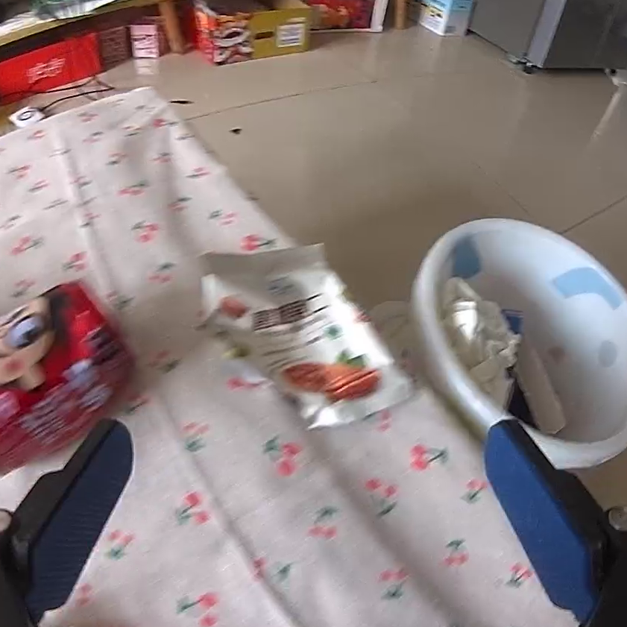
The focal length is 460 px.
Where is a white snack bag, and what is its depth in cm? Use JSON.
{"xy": [304, 338], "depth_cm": 22.9}
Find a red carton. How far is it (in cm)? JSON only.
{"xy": [42, 376], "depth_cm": 15.6}
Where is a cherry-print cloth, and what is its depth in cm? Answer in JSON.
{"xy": [250, 539], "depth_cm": 16.7}
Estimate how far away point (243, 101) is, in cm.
93.6
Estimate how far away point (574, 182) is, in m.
0.920
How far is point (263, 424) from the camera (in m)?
0.198
